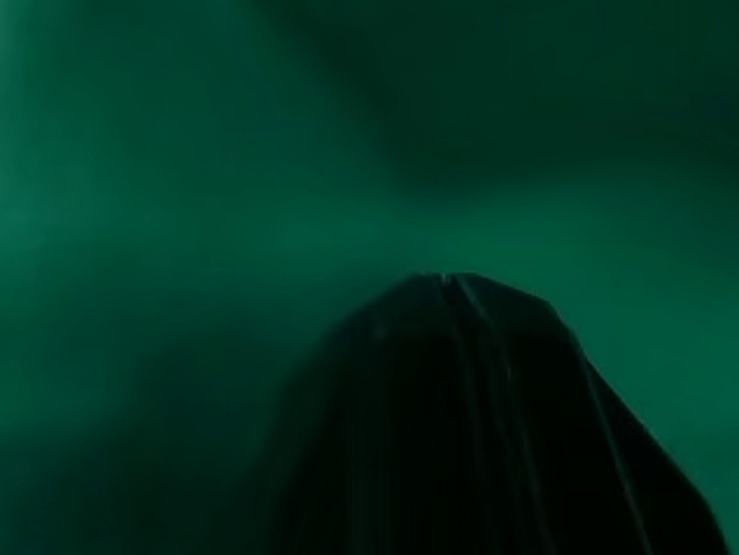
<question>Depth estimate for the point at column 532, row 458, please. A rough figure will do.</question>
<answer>7 cm</answer>
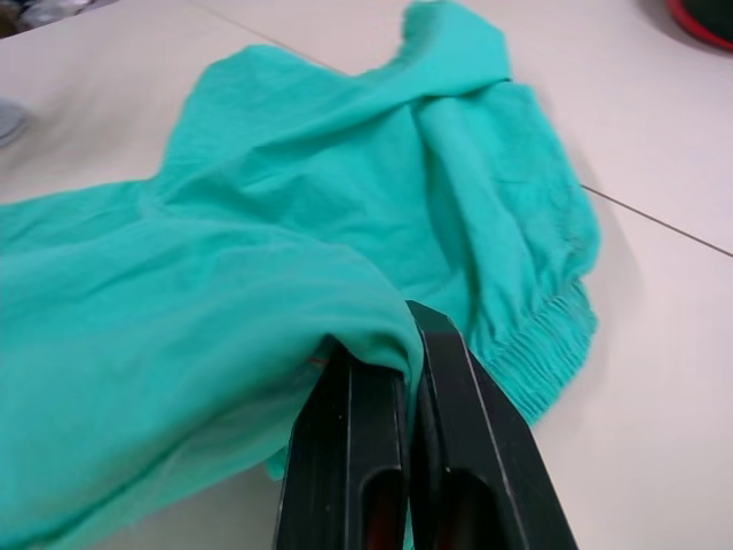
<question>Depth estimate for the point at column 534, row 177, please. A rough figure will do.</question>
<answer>21 cm</answer>
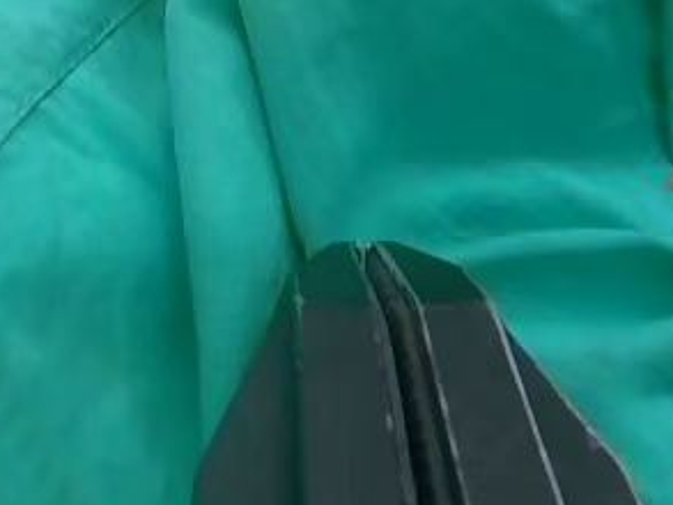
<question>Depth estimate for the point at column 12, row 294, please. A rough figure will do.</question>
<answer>9 cm</answer>
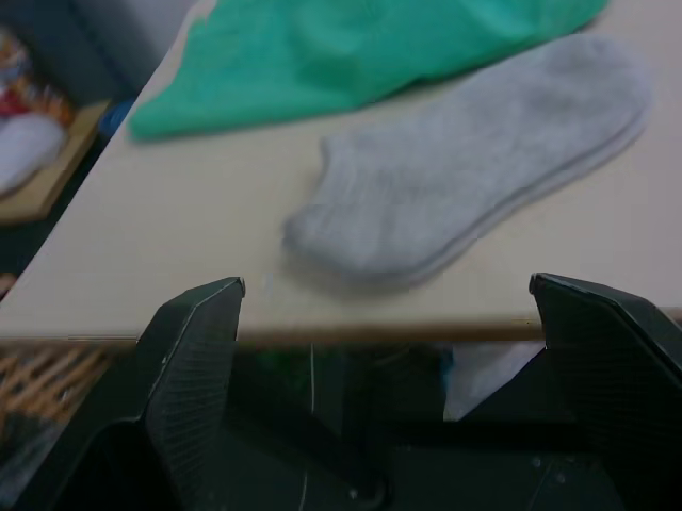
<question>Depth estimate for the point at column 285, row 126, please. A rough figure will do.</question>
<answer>30 cm</answer>
